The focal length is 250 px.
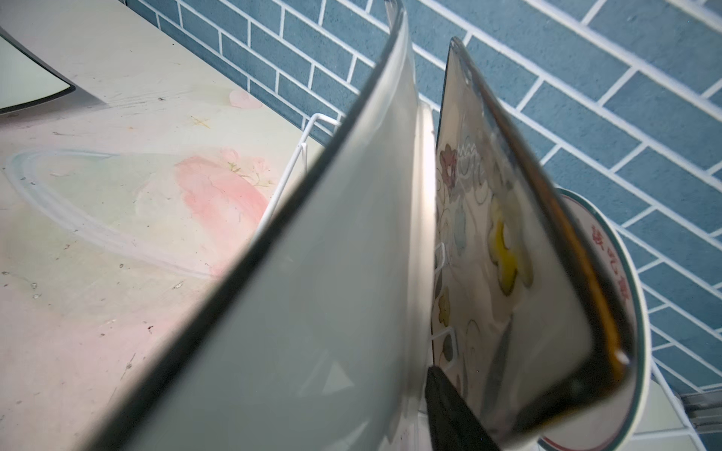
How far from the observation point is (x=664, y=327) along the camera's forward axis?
14.31 inches

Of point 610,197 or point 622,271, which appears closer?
point 622,271

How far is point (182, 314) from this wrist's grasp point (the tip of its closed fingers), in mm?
196

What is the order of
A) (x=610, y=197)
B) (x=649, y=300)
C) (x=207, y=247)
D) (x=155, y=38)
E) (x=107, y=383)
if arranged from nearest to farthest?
(x=107, y=383)
(x=207, y=247)
(x=610, y=197)
(x=649, y=300)
(x=155, y=38)

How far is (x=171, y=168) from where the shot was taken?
0.294m

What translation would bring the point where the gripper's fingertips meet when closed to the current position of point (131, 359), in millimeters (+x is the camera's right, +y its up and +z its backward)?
(-172, -34, -92)

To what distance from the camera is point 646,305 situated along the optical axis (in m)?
0.359

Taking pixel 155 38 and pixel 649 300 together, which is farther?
pixel 155 38

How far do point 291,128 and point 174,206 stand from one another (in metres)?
0.222

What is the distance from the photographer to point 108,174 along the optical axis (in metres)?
0.263

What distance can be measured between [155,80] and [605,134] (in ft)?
1.942

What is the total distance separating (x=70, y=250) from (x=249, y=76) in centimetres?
37.2

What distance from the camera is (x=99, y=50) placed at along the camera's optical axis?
370 millimetres

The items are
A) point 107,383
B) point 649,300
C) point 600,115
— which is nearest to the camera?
point 107,383

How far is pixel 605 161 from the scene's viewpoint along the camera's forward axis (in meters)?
0.294

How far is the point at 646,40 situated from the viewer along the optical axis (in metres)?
0.235

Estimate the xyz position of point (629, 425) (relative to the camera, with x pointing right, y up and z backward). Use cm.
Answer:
(14.0, -9.4, -13.5)

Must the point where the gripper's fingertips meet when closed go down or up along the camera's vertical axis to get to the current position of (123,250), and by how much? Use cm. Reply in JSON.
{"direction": "up", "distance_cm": 3.9}

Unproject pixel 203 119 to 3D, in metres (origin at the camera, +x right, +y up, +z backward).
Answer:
(-0.234, 0.156, -0.363)

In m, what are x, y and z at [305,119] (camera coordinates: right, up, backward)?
(-0.110, 0.194, -0.452)

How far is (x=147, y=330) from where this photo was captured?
199 millimetres

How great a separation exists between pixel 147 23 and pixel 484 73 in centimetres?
58.0

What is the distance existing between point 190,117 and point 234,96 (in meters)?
0.089

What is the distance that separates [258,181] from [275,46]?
22.8 cm

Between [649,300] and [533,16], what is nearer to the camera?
[533,16]

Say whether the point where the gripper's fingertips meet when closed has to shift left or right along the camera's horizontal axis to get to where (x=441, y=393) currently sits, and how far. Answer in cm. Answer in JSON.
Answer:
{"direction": "right", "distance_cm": 2.3}

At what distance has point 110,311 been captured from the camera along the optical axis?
0.198 meters
